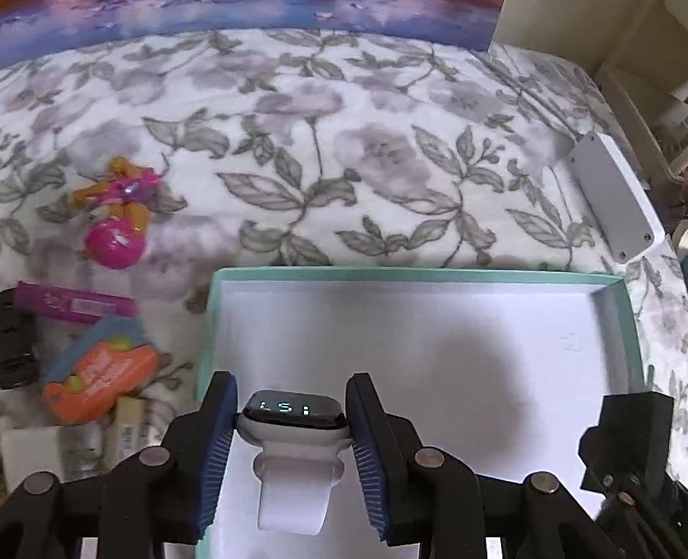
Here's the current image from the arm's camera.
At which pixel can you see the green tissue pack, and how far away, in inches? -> not in the image
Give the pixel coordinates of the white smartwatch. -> (293, 421)
